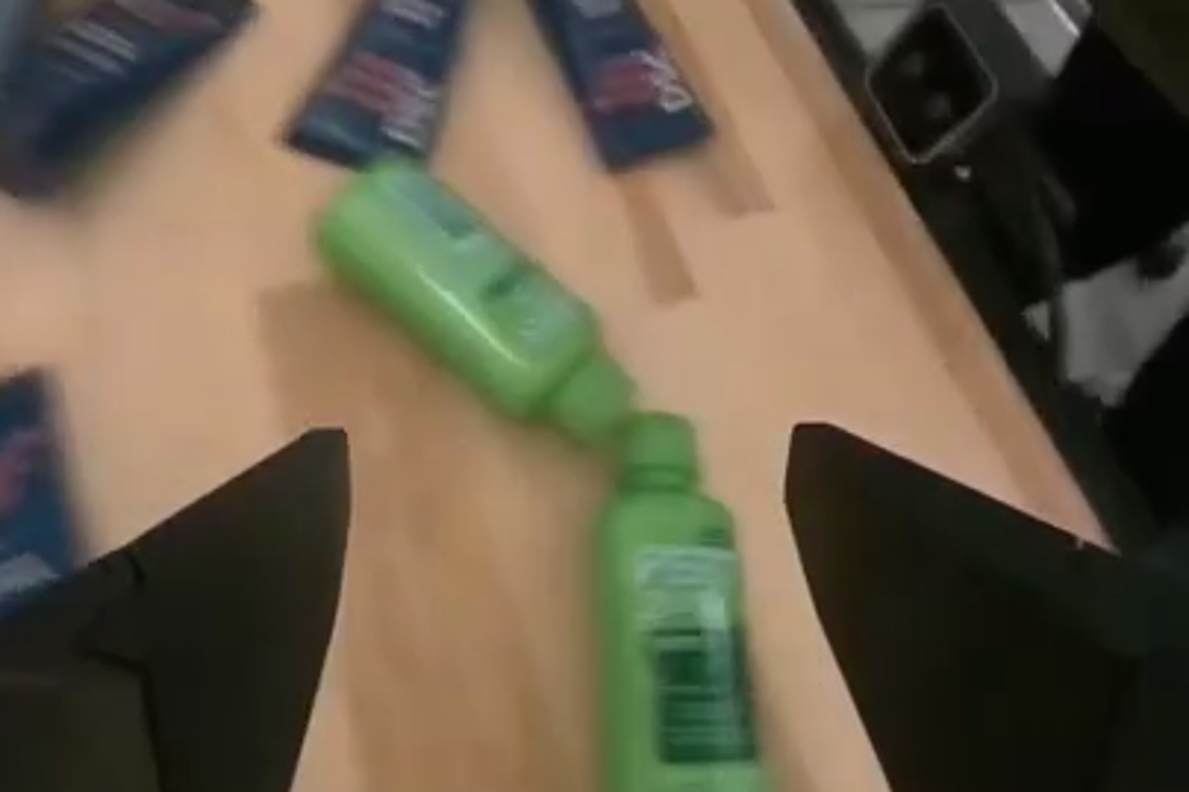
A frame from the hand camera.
Give me the width of the green mini bottle @ (413,248), please. Report lengths in m. Answer: 0.035 meters
Which of the dark navy tube @ (643,113) and the green mini bottle @ (413,248) is at the front, depth-wise? Answer: The green mini bottle
How much does the green mini bottle @ (413,248) measure along its longest side in m? Answer: 0.100 meters
